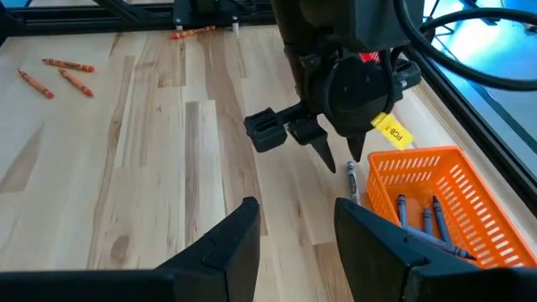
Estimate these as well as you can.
Would turning the camera left reduce the error in centring the orange basket near (425, 173)?
A. no B. yes
Answer:
A
If the wrist turned the camera toward the orange basket near (425, 173), would it be turning right or left?
A. left B. right
Answer:
B
Which side of the frame should the arm head for if it wants to avoid the grey crayon near (441, 221): right or left?
A. right B. left
Answer:
B
